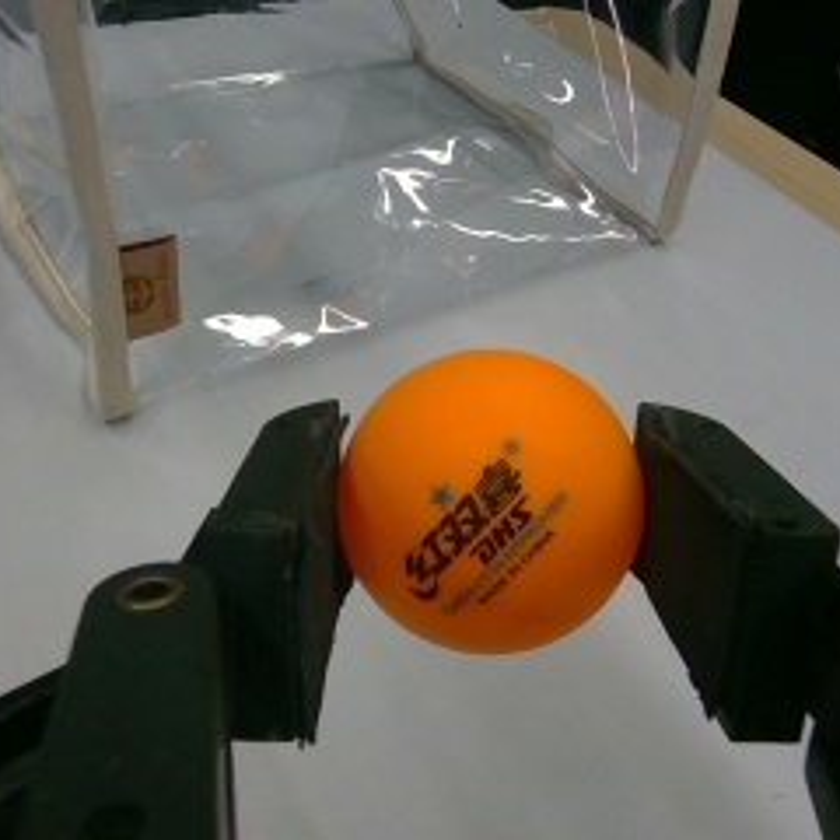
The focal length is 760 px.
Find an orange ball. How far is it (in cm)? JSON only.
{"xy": [491, 481], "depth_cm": 7.3}
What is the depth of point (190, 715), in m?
0.052
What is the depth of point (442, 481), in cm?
7.4
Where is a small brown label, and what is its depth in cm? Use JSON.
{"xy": [145, 257], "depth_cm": 20.8}
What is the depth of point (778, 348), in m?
0.302
